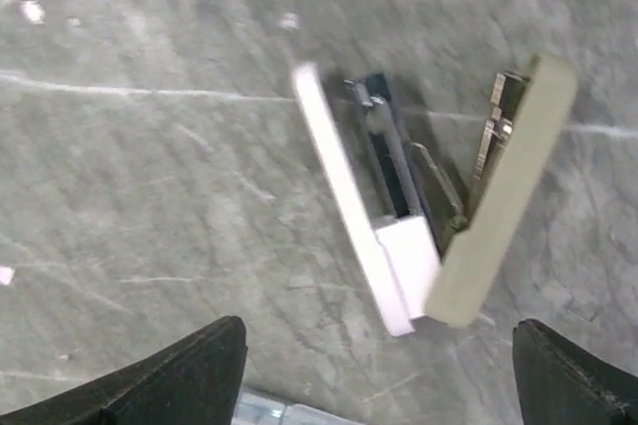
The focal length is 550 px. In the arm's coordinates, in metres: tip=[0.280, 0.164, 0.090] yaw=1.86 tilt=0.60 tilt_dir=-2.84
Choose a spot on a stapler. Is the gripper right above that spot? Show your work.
Stapler: at (428, 252)
Going straight down, the gripper lands at: (385, 273)
Gap right in the picture ≈ 0.016 m
Gap up in the picture ≈ 0.007 m
Picture right, in the arm's axes = (cos(yaw), sin(yaw)) = (cos(1.86), sin(1.86)) = (-0.285, 0.958)
Picture up, in the arm's axes = (-sin(yaw), cos(yaw)) = (-0.958, -0.285)
Move = gap right × picture right + gap up × picture up = 0.016 × (-0.285, 0.958) + 0.007 × (-0.958, -0.285) = (-0.011, 0.013) m
Goal = tip + move = (0.280, 0.164) + (-0.011, 0.013) = (0.269, 0.177) m
Distance to move = √((-0.011)² + 0.013²) = 0.017 m
Lined up (within 0.02 m)? 0.017 < 0.02, so yes
